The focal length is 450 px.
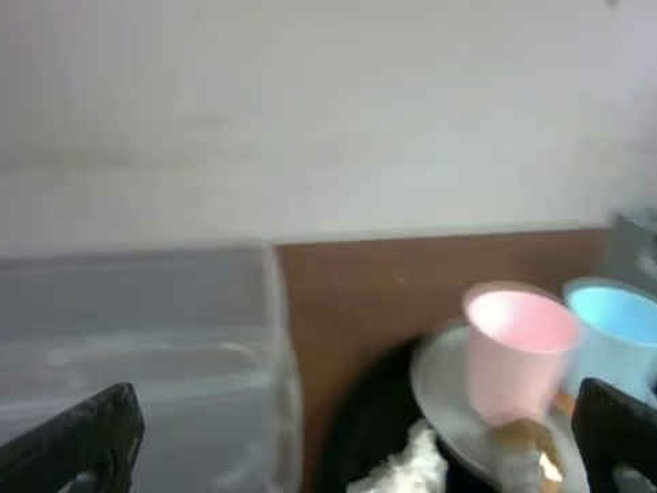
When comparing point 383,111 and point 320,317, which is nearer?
point 320,317

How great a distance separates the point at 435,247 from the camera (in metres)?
0.635

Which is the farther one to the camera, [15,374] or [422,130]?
[422,130]

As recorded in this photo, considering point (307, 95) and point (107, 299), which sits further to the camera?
point (307, 95)

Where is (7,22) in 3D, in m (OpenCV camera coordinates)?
(-0.344, -0.241, 0.501)

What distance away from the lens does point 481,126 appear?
0.614 meters

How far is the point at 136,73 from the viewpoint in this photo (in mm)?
535

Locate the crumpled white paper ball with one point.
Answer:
[404,463]

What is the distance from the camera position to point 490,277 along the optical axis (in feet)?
1.816

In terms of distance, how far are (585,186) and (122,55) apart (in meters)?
0.674

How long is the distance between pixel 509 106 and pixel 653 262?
286mm

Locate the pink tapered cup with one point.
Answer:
[520, 349]

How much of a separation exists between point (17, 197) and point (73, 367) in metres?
0.294

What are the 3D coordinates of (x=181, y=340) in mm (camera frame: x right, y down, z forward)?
(-138, 89, 429)

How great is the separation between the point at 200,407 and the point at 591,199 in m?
0.686

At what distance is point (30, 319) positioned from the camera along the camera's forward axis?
402mm

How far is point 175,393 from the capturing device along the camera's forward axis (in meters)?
0.234

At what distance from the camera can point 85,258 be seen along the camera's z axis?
392 mm

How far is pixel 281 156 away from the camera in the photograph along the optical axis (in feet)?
1.955
